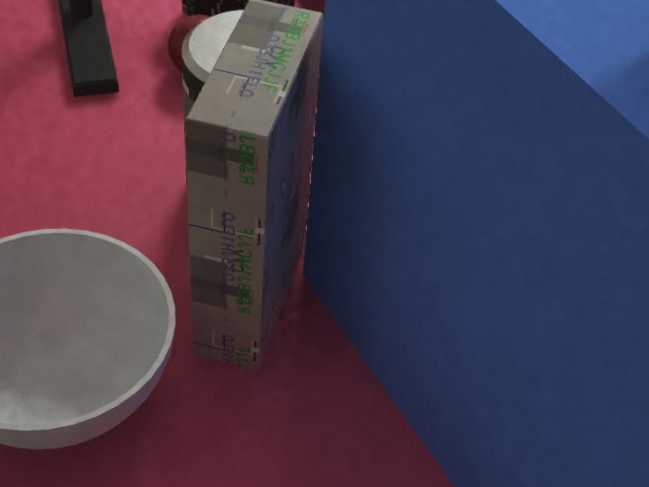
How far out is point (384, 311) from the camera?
20.90 inches

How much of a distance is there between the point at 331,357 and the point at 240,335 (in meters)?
0.057

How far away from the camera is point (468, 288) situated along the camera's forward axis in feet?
1.469

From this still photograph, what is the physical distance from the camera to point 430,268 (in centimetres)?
47.2

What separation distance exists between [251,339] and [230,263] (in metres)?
0.057

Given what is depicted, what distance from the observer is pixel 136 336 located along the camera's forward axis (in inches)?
21.93

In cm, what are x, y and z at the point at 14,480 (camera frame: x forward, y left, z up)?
(51.3, 15.0, -11.5)

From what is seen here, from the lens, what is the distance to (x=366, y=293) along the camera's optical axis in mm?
543

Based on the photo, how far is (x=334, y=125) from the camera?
510 mm

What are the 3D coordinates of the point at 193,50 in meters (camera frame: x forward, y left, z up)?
(0.573, 0.071, 0.105)

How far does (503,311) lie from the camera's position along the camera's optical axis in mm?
428

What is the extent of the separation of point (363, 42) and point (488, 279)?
11.7cm

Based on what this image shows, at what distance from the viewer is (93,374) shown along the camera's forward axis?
1.813 ft

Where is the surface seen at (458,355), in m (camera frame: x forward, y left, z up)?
(0.476, -0.061, -0.051)

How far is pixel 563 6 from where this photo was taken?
1.194 feet

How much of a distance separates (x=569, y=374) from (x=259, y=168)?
158 mm

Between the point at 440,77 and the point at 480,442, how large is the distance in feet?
0.576
